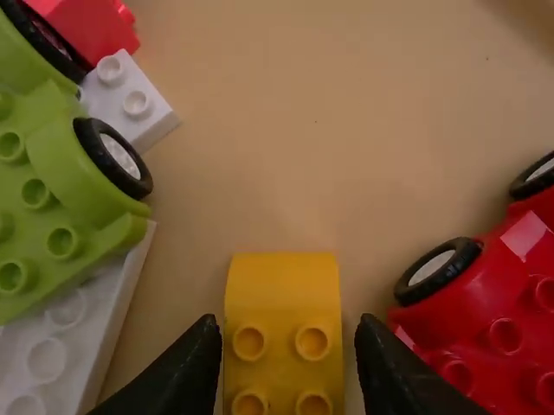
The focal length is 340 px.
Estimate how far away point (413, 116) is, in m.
0.118
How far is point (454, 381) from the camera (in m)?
0.080
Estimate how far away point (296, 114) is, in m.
0.121
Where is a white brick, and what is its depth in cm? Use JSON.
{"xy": [130, 99], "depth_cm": 11.3}
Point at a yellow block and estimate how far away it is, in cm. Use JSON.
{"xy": [282, 294], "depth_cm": 9.1}
